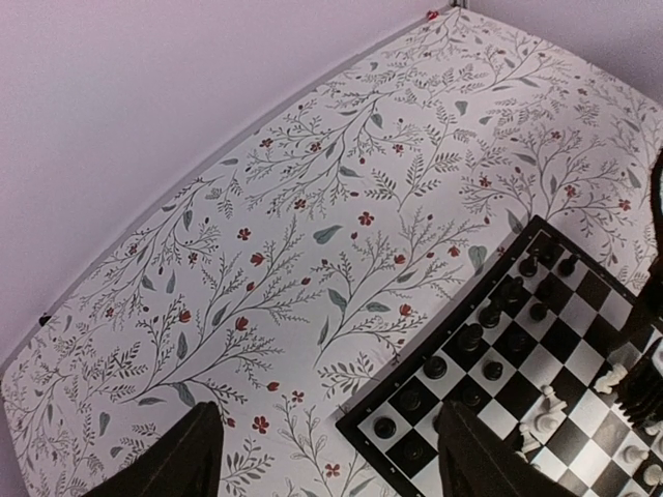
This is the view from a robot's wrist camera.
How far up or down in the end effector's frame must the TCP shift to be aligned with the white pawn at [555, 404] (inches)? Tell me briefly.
Move 5.0 inches down.
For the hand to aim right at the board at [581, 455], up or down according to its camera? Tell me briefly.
Move the hand down.
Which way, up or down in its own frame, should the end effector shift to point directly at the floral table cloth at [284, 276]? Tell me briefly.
It's down in the gripper's frame.
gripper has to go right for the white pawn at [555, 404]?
Yes.
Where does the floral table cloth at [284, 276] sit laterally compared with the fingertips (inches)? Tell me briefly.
Around 1.8 inches to the left.
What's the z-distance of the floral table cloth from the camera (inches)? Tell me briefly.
14.4 inches from the camera.
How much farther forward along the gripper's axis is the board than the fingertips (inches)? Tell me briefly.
1.9 inches more.
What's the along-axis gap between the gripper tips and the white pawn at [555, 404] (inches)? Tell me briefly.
Approximately 3.4 inches.
